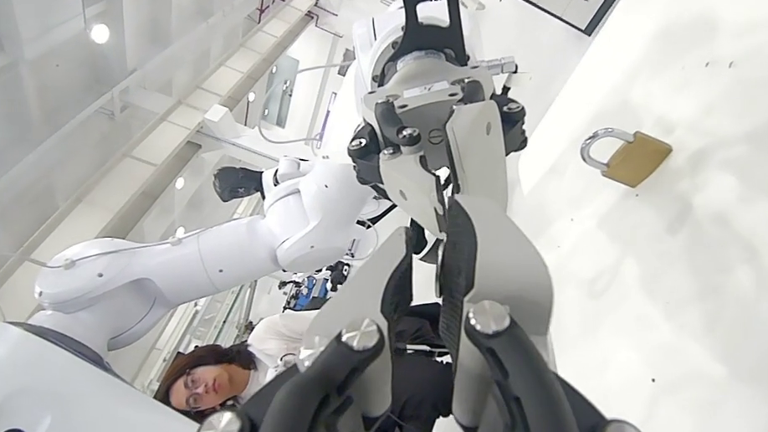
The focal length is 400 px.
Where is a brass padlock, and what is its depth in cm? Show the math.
Location: (632, 160)
Edge pixels: (612, 180), (632, 133)
Size in pixels = sqrt((632 - 612)^2 + (180 - 133)^2) = 51 px
Actual size ≈ 4.0 cm
Depth = focal length * actual size / size in pixels = 400 * 4.0 / 51 = 31.4 cm
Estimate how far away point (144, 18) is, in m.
4.04
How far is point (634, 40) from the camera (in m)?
0.39
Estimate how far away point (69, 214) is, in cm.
391.1
